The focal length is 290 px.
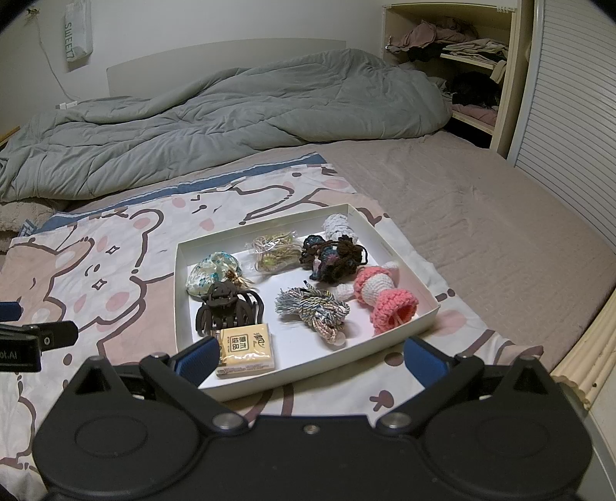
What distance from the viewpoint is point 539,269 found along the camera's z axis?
1.537ft

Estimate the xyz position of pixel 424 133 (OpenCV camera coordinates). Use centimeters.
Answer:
(43.5, -53.4, 98.8)

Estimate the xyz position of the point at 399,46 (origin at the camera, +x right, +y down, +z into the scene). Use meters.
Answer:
(0.426, -1.118, 1.085)

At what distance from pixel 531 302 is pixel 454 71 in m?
1.316

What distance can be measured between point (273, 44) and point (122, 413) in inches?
57.59

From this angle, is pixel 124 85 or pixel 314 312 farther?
pixel 124 85

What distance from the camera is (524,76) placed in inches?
25.30

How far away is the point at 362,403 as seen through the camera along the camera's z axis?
0.292 metres

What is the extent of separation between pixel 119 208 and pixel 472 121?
4.196ft

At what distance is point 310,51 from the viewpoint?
3.635ft

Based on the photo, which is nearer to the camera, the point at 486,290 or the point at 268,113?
the point at 486,290

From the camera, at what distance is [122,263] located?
1.546 feet

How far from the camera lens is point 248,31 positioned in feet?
3.132

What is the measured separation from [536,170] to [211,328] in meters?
1.103

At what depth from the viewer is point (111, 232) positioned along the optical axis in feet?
1.747

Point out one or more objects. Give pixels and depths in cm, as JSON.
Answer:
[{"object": "white tray", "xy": [181, 293], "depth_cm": 38.9}]

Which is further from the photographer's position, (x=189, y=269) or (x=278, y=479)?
(x=189, y=269)

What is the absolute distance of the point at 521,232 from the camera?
559 millimetres
